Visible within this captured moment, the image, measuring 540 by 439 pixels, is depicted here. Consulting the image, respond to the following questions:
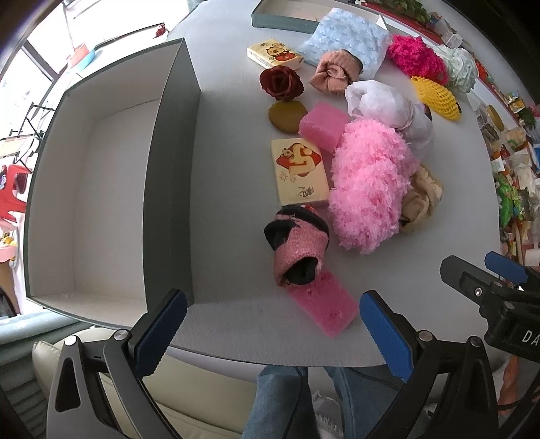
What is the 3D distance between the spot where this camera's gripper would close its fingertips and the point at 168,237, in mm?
96

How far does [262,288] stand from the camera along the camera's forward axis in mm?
211

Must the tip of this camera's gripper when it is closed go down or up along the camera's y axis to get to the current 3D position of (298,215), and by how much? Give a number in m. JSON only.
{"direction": "up", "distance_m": 0.048}

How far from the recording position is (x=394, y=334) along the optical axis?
6.5cm

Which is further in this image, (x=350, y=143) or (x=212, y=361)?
(x=212, y=361)

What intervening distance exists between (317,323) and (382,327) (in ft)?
0.425

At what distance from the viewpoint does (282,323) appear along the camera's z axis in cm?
20.6

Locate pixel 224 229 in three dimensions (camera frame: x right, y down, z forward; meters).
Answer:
(-0.052, -0.001, 0.222)

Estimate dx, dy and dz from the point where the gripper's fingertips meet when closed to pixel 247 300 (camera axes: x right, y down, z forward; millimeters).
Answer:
(-25, 39, 79)

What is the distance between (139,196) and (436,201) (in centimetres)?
36.0

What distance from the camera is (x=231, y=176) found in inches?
8.98

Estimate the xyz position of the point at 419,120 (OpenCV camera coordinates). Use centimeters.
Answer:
(16.3, -12.1, 16.3)

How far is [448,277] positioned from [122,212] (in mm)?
352

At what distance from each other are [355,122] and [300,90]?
0.268 ft

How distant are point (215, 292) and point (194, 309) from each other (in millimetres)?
33

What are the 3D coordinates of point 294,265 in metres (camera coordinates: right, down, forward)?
(0.019, 0.030, 0.173)

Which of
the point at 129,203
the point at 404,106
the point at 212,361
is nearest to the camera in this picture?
the point at 404,106

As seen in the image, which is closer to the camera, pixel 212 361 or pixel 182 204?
pixel 182 204

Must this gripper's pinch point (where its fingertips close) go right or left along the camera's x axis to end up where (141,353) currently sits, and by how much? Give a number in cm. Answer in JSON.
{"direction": "left", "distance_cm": 4.9}

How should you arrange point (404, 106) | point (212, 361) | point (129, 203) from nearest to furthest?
point (404, 106) → point (129, 203) → point (212, 361)

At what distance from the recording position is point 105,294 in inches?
7.85

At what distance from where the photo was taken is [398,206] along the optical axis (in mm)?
166

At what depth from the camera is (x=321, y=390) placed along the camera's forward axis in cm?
77.1

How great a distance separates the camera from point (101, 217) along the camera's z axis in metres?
0.207

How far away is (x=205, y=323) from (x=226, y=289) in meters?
0.047

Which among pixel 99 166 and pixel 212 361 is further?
pixel 212 361

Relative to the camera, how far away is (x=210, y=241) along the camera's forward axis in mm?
221
